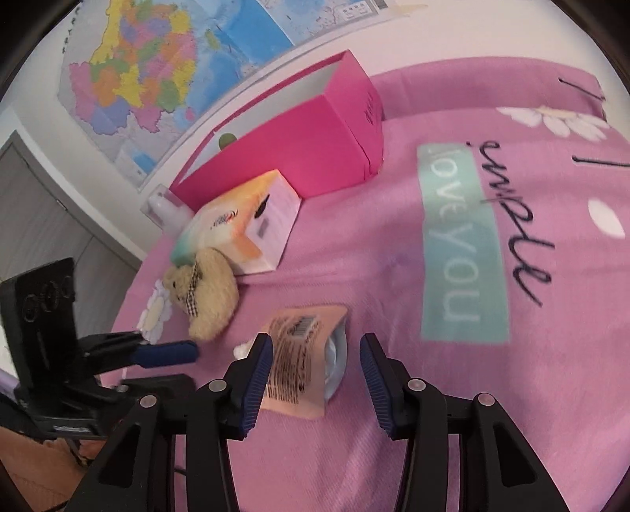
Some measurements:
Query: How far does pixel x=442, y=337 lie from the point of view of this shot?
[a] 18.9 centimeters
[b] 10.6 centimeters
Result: b
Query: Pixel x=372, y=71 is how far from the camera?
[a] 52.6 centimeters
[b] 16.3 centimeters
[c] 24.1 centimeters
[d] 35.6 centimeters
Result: c
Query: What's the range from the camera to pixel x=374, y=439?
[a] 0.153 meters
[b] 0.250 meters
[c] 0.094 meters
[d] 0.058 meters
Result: c
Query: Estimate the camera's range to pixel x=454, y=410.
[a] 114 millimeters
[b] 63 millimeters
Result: b
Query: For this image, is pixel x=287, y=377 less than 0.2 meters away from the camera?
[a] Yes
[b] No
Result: a
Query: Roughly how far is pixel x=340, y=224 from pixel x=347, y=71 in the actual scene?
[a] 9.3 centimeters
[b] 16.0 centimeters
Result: b
